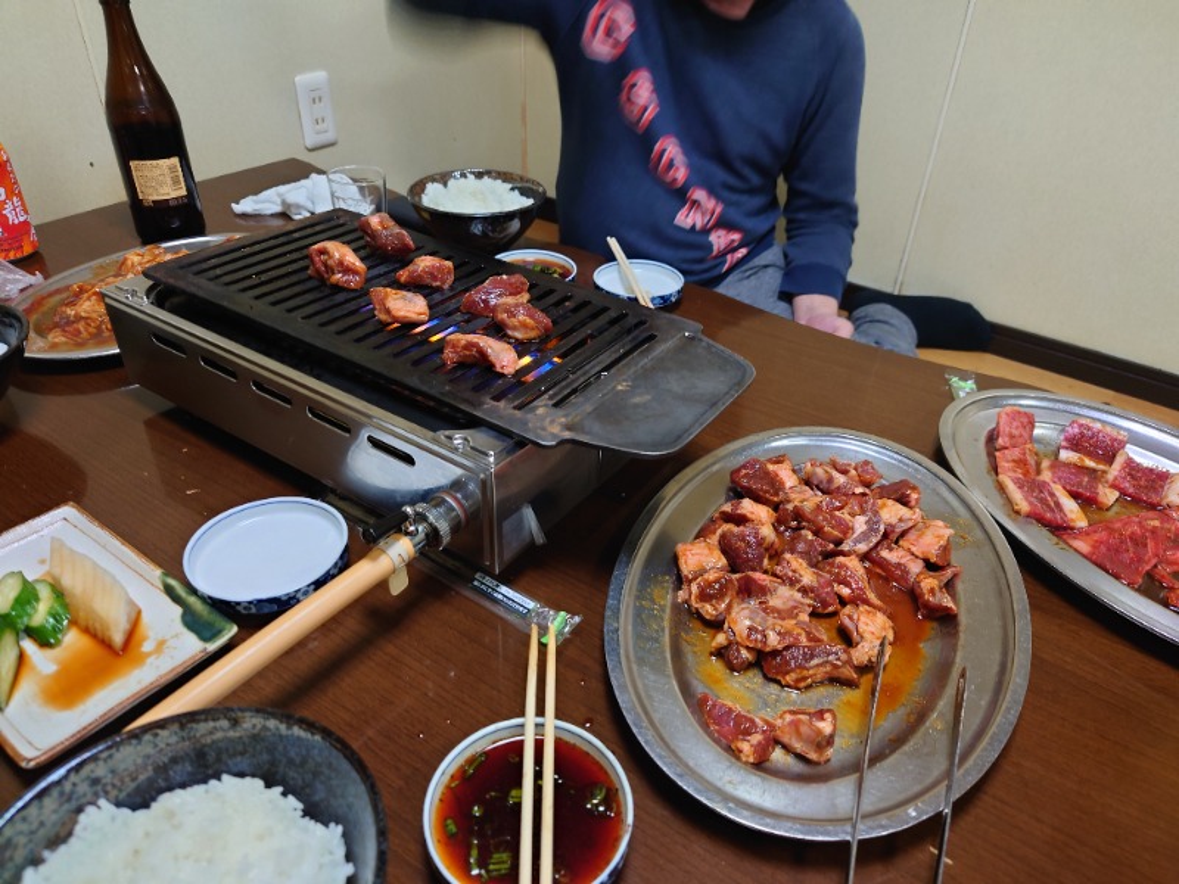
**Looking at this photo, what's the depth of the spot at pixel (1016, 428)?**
It's 69 centimeters away.

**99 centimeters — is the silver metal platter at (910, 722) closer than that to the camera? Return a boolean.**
true

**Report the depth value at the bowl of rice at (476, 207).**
That's 89 centimeters.

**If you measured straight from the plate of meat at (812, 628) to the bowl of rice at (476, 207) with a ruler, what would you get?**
roughly 54 centimeters

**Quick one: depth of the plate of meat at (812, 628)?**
Around 54 centimeters.

